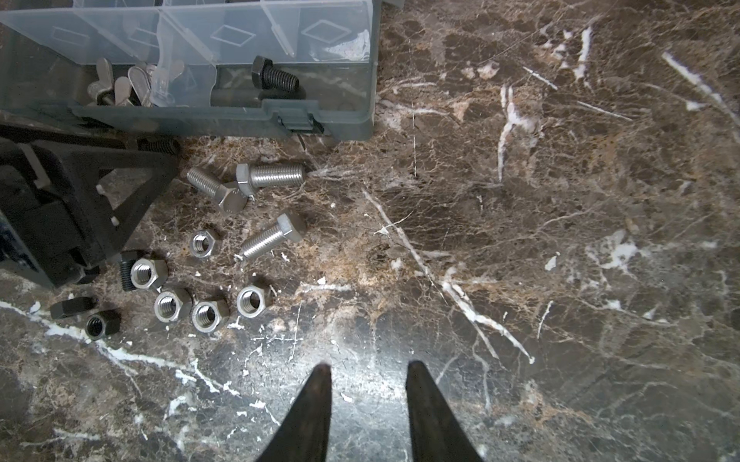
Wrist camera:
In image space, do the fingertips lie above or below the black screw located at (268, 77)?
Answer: The fingertips appear below the black screw located at (268, 77) in the shot.
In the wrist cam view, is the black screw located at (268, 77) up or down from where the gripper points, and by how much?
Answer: In tool coordinates, the vertical delta from the gripper's pointing axis to the black screw located at (268, 77) is 9.6 cm up.
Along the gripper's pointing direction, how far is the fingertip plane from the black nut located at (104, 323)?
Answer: Looking down the gripper's axis, the fingertips are behind the black nut located at (104, 323) by 9.9 cm.
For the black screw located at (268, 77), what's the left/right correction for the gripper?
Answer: Relative to the jaws, the side-to-side position of the black screw located at (268, 77) is 8.2 cm left.
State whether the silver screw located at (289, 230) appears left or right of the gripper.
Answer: In the photo, the silver screw located at (289, 230) is found to the left of the gripper.
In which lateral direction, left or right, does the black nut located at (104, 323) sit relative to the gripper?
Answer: Aligning the TCP with the black nut located at (104, 323) requires a shift to the left.
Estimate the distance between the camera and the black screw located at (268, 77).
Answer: The camera sees the black screw located at (268, 77) at a depth of 20.9 cm.
